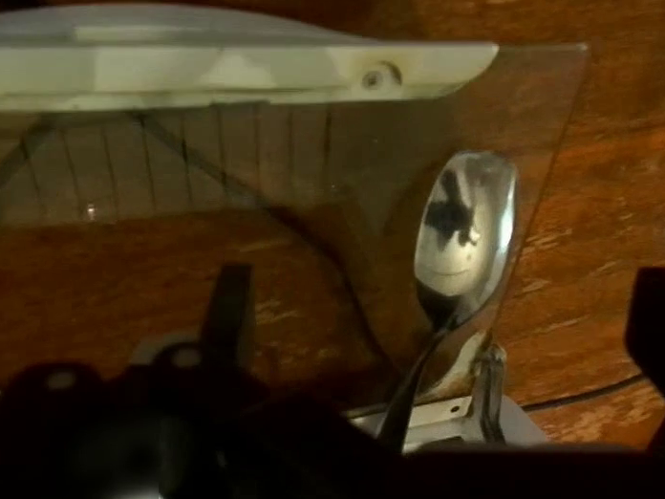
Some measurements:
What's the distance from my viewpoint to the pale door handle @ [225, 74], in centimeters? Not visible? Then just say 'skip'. Approximately 17.9 cm
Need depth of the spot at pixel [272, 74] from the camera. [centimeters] Approximately 18.4 cm
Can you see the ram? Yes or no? No
